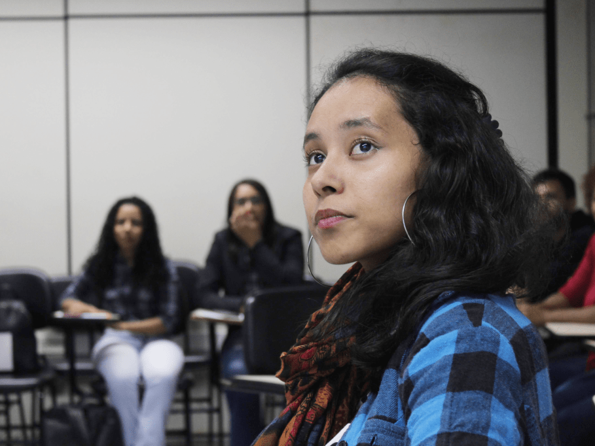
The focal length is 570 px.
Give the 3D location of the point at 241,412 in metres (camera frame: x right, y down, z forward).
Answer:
(-0.25, 0.84, 2.49)

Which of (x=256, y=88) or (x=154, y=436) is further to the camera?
(x=256, y=88)

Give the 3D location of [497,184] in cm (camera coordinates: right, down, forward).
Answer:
(22, -4, 62)

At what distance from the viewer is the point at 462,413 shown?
1.43ft

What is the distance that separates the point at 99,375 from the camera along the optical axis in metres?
2.78

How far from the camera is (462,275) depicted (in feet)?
1.77

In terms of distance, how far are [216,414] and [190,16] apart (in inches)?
107

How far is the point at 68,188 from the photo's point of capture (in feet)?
12.9

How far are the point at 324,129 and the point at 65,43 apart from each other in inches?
151

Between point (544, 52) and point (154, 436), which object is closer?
point (154, 436)

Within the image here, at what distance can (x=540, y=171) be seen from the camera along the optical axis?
365 cm

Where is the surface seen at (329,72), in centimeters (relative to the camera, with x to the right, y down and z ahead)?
(4, -21, 77)

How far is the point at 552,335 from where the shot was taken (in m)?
2.16

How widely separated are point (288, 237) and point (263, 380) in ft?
4.63

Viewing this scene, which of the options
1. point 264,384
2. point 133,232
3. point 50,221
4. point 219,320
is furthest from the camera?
point 50,221

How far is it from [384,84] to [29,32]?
3.97 metres

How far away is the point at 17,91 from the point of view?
12.9 ft

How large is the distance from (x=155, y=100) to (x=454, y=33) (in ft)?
7.11

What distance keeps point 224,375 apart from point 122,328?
1.93 feet

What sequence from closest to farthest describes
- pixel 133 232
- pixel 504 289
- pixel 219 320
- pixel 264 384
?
1. pixel 504 289
2. pixel 264 384
3. pixel 219 320
4. pixel 133 232

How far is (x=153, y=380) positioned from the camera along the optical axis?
2.65 metres

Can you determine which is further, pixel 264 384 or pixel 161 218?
pixel 161 218

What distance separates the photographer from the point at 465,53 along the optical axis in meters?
4.03
